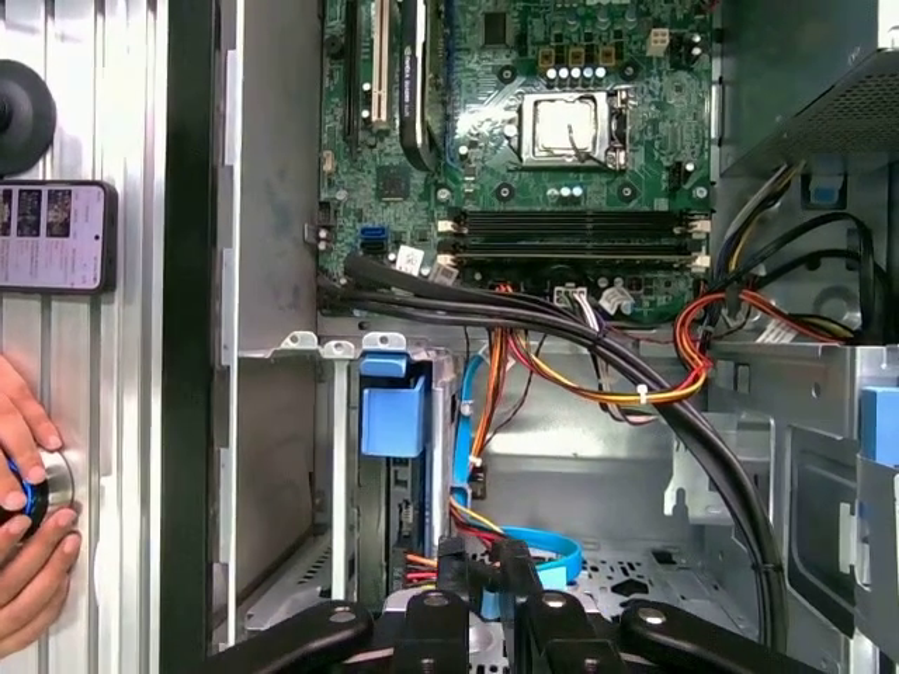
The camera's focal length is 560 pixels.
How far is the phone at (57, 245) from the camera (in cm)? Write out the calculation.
Real size ~ 7.8 cm
Edges: (57, 292), (59, 181)
Apparent size = sqrt((59 - 57)**2 + (292 - 181)**2) = 111 px
Distance = focal length * real size / apparent size = 560 * 7.8 / 111 = 39.4 cm
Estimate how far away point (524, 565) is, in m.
0.133
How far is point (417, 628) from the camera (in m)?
0.101
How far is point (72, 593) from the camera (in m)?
0.402
